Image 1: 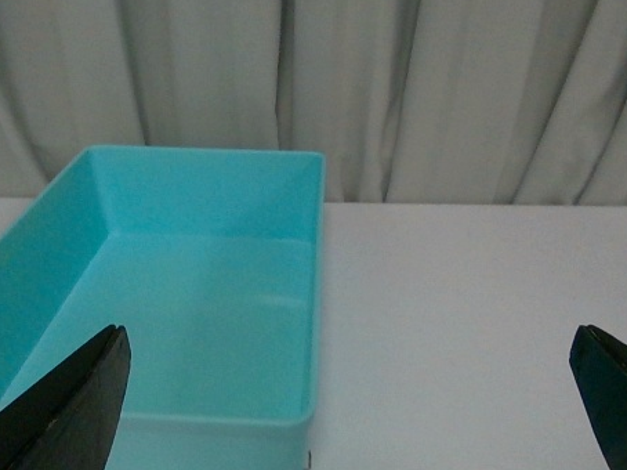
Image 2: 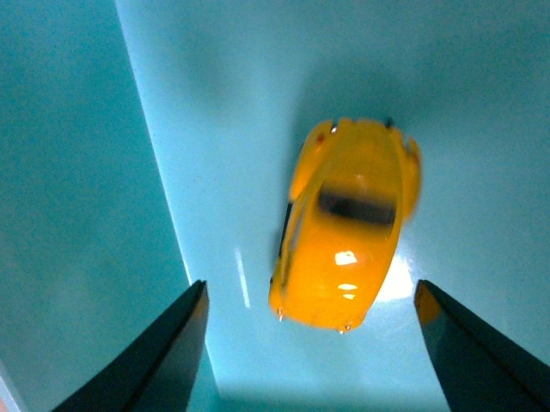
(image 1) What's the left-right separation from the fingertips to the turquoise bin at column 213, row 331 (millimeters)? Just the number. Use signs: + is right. -75
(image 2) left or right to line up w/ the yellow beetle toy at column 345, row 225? right
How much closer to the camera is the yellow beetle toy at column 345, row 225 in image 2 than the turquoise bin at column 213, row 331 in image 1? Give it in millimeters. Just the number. 354
